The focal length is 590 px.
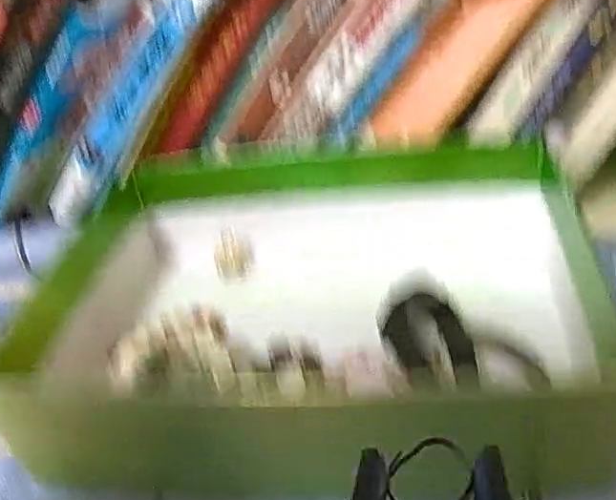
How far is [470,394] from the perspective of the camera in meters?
0.180

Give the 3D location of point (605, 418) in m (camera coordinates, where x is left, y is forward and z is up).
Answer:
(-0.102, 0.179, -0.058)

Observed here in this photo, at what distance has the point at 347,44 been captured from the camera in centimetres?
33.2

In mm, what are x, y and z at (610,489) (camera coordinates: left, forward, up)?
(-124, 206, -99)

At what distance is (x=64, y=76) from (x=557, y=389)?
349 millimetres

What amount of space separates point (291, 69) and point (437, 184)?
0.116 meters

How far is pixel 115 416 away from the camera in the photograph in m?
0.215

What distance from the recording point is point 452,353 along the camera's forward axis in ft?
0.879

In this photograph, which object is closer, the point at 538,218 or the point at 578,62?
the point at 578,62

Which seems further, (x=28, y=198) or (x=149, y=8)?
(x=28, y=198)

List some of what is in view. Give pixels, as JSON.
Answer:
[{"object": "black band", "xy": [420, 315]}]

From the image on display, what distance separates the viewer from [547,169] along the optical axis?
32.3 cm

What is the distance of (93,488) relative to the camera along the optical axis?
25.3cm

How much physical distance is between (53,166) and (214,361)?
244mm

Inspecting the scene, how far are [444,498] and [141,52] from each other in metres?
0.324

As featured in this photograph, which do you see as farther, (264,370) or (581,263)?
(264,370)

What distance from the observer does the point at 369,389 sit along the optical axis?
0.188 metres

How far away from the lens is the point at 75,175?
43.3cm
